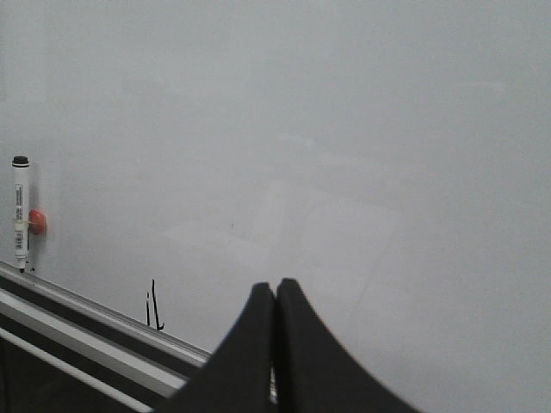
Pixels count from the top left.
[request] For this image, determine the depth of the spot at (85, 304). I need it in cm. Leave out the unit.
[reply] 47.1
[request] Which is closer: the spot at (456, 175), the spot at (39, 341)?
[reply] spot at (456, 175)
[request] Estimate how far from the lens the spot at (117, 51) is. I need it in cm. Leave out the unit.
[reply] 38.4
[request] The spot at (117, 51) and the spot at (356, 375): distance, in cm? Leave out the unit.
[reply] 38.6
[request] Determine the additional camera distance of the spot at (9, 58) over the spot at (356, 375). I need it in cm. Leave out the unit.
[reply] 37.2
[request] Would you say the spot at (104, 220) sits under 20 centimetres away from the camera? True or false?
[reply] false
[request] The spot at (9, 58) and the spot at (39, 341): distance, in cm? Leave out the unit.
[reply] 34.0
